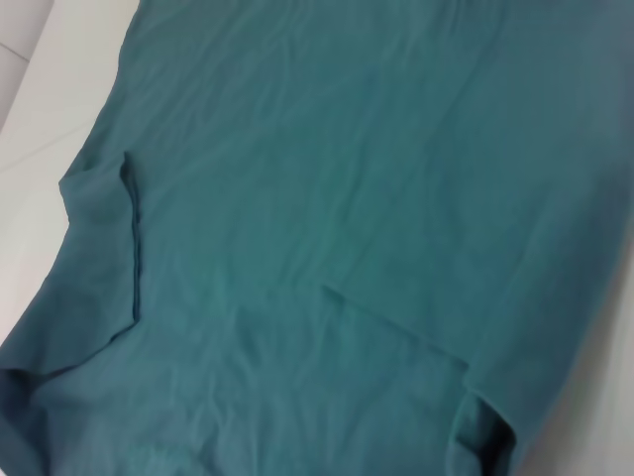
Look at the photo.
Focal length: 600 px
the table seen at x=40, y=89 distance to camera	829mm
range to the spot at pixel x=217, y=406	321mm
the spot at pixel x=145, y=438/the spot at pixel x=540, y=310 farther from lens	the spot at pixel x=145, y=438
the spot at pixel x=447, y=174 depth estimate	281mm
